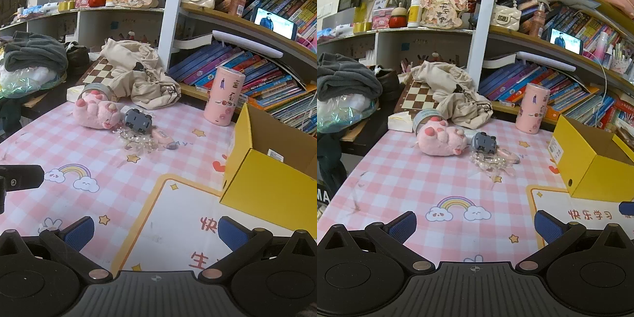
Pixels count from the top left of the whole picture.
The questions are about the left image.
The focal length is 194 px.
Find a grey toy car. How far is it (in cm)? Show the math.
Position in the image: (137, 121)
Opposite edges: (124, 115), (151, 128)
Apparent size = √((151 - 124)² + (128 - 115)²) = 30 px
True size ≈ 6.4 cm
Depth = focal length × true size / apparent size = 194 × 6.4 / 30 = 41.4 cm
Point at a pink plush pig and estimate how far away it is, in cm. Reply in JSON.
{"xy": [96, 114], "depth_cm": 38.3}
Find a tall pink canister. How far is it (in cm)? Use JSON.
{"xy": [225, 95], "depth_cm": 46.6}
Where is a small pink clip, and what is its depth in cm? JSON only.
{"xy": [162, 136], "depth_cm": 40.3}
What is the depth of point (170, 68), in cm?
62.7
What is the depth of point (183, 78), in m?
0.626
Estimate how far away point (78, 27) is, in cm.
59.2
